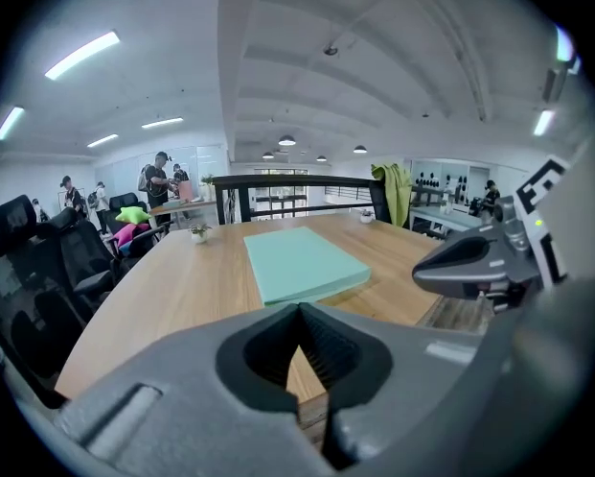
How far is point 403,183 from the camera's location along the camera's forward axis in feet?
3.29

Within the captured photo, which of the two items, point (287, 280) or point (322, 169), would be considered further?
point (322, 169)

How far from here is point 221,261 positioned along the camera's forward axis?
0.39 m

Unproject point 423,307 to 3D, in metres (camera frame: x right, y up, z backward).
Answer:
(0.250, -0.140, -0.219)

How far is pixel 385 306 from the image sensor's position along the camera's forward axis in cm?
23.8

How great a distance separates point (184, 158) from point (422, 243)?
552.9 cm

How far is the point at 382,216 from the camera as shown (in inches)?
43.07

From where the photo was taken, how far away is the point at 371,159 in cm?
545.1

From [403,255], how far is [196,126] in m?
5.38

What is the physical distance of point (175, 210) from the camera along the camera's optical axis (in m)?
1.45

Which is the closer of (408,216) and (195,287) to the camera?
(195,287)

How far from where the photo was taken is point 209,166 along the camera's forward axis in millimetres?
3872

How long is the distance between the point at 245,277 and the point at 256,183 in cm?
64.4

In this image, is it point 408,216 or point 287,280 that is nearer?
point 287,280

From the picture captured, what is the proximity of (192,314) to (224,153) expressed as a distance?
17.060ft

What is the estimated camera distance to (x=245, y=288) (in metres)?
0.29

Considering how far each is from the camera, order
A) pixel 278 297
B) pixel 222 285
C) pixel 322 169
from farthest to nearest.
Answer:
pixel 322 169
pixel 222 285
pixel 278 297

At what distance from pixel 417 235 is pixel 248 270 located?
2.435 ft

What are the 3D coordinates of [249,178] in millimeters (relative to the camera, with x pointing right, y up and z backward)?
(-277, 347, -772)

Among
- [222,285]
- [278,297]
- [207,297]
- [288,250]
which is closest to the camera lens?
[278,297]

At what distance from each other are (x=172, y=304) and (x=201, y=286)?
0.07 meters

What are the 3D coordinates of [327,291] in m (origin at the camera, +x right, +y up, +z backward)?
(0.056, -0.100, -0.261)

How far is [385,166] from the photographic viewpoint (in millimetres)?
997
